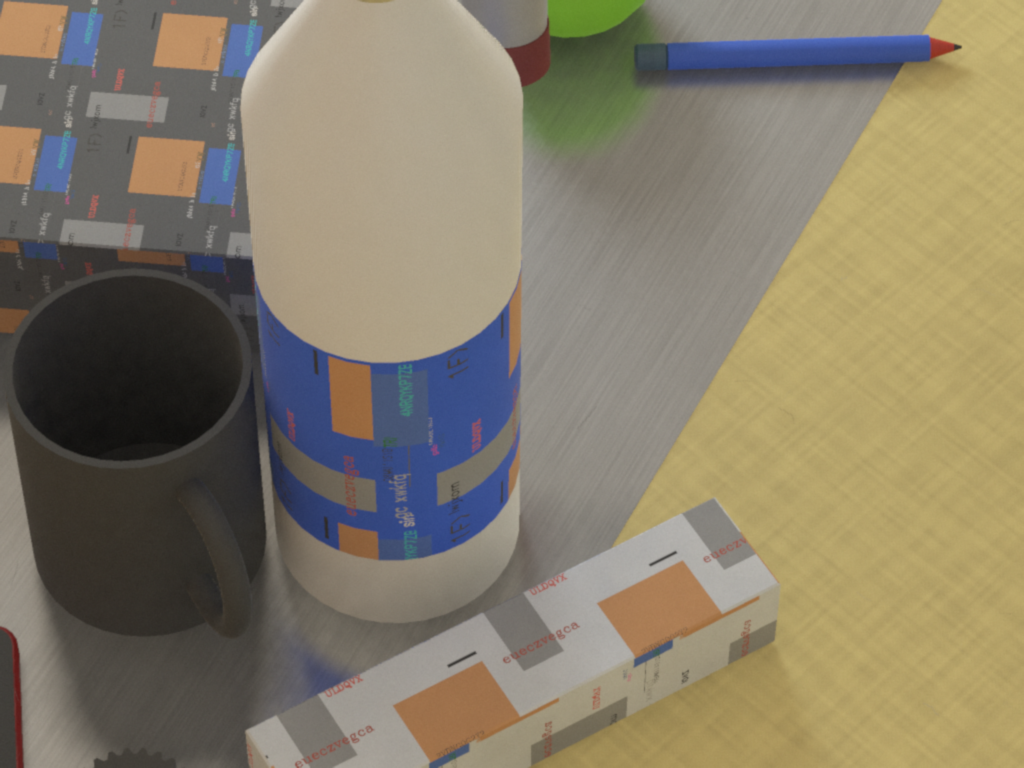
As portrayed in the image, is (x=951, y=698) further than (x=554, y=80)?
No

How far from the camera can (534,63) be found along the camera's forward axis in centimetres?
131.3

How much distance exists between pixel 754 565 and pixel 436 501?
115mm

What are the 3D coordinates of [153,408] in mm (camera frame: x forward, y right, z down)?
(1388, -129, 9)

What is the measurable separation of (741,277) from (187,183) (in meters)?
0.213

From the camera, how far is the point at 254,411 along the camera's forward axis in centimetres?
131.9

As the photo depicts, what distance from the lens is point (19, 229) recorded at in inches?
54.90

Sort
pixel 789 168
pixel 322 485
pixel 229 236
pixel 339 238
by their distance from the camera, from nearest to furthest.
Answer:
1. pixel 339 238
2. pixel 322 485
3. pixel 229 236
4. pixel 789 168

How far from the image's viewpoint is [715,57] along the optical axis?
1509mm

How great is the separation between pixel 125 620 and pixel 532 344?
192 millimetres

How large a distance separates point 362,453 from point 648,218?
0.233m

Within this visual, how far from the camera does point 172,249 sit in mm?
1389

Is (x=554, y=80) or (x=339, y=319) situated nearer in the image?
(x=339, y=319)

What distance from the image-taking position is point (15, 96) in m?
1.432

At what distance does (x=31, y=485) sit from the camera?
1.316m

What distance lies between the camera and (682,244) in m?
1.465

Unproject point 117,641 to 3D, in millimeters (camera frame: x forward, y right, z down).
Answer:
(1360, -139, 91)

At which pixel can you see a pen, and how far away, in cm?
(789, 52), 151.0 cm
